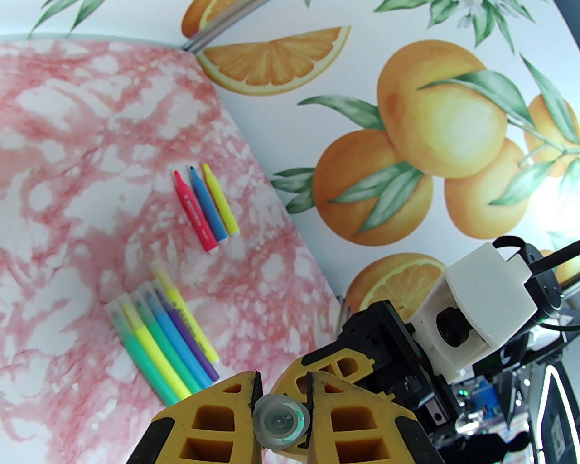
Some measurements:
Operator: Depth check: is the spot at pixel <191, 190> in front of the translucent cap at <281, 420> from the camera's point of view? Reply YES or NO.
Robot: NO
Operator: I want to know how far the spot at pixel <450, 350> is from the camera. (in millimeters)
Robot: The spot at pixel <450, 350> appears at a camera distance of 110 mm.
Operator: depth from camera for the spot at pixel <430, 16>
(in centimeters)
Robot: The estimated depth of the spot at pixel <430, 16> from the camera is 45.0 cm.
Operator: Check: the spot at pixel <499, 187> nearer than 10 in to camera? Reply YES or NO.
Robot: NO
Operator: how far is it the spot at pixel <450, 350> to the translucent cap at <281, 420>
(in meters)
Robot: The vector from the spot at pixel <450, 350> to the translucent cap at <281, 420> has a length of 0.085 m.
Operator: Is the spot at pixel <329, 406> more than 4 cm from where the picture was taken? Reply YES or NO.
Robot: YES
